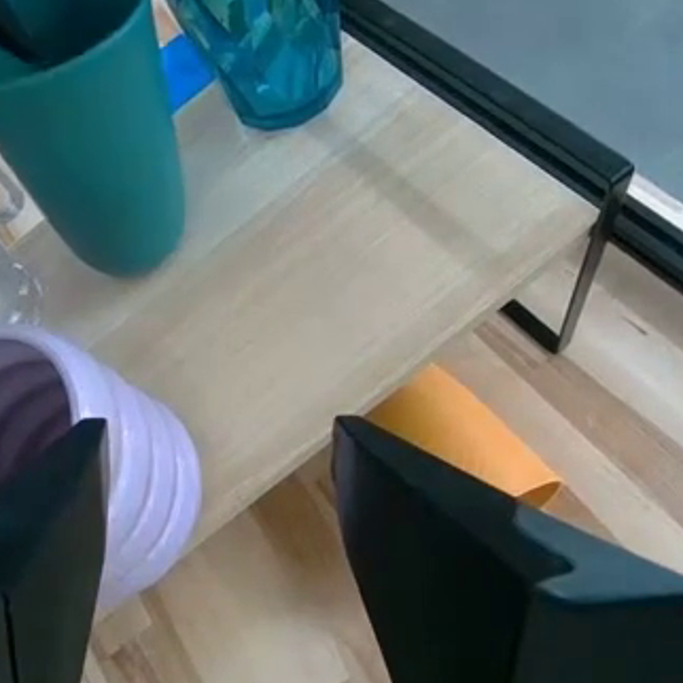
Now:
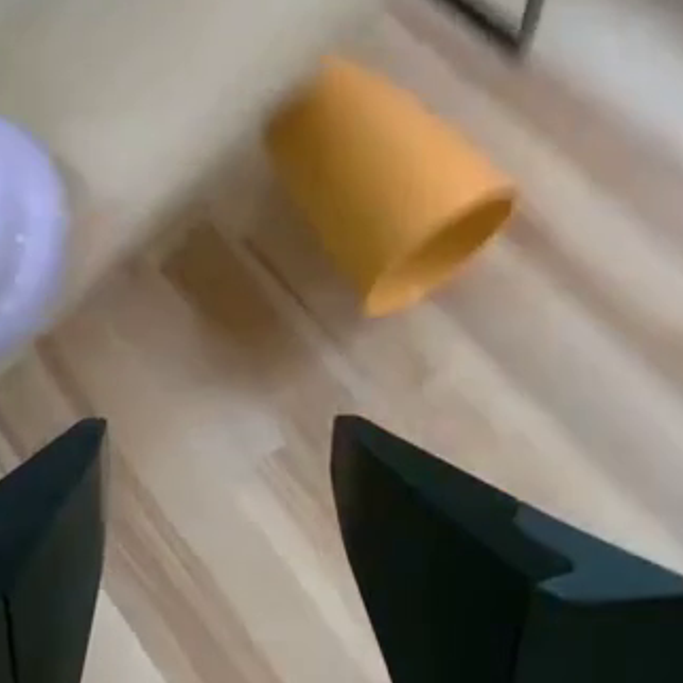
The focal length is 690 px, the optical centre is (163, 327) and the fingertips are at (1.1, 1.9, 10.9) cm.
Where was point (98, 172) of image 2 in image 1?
[227, 442]
